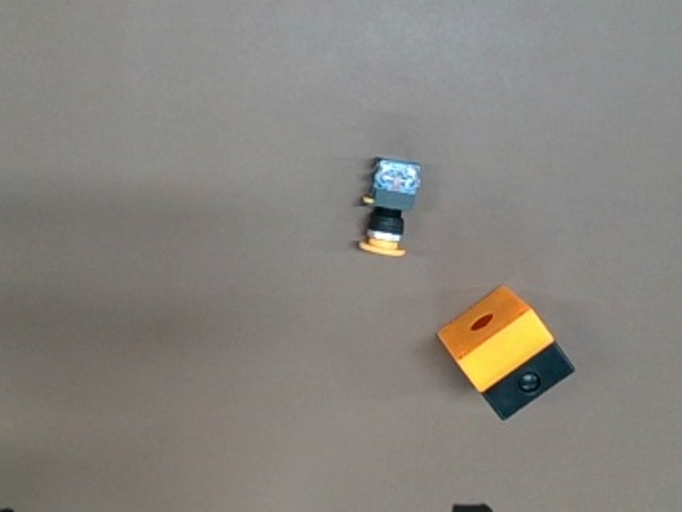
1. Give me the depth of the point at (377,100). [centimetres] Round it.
Approx. 60 cm
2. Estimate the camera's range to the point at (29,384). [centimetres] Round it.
Approx. 63 cm
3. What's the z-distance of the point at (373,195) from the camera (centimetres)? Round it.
Approx. 60 cm
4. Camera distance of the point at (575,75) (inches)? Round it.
Approx. 24 in
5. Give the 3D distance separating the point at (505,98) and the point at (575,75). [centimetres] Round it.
Approx. 6 cm
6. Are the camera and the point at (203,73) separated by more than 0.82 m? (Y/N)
N
